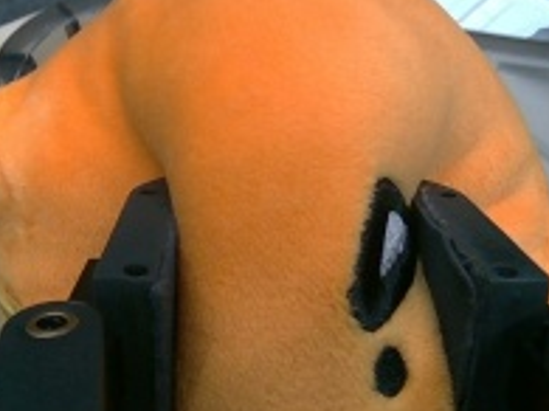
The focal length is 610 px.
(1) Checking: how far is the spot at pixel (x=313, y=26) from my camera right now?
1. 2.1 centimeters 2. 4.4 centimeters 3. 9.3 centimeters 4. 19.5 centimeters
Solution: 3. 9.3 centimeters
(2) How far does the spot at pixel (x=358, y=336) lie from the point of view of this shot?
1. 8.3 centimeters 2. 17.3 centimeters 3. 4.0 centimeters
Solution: 1. 8.3 centimeters
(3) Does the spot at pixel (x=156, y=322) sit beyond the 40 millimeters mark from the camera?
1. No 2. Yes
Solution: 2. Yes
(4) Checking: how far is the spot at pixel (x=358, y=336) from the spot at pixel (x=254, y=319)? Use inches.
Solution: 0.6 inches
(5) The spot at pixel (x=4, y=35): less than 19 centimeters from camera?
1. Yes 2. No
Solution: 2. No
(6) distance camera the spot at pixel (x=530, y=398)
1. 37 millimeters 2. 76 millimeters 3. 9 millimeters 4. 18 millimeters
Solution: 2. 76 millimeters
